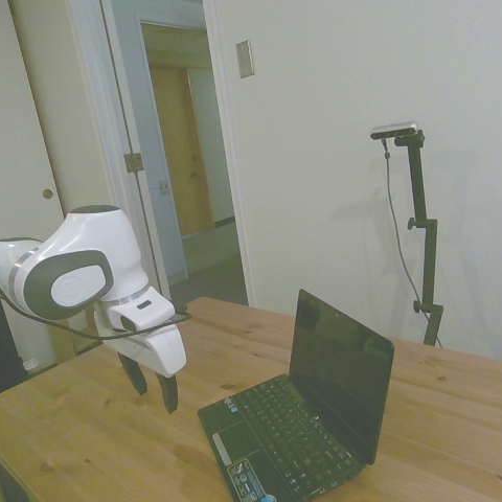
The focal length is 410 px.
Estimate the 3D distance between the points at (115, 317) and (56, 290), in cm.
10.9
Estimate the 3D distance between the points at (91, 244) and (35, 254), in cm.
6.8
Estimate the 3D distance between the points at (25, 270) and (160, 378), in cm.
25.5
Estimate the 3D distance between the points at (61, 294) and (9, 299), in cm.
9.5
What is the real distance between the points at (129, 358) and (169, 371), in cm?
14.2
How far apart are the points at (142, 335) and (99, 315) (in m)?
0.08
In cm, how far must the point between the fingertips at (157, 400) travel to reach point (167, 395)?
6.4
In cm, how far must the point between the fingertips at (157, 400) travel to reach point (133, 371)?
6.4
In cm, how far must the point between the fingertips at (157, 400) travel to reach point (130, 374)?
6.4
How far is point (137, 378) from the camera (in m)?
0.72
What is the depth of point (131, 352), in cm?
66.1
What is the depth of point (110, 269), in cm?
56.5
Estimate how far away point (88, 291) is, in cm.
53.9
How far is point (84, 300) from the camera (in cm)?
53.6
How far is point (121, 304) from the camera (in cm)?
60.1
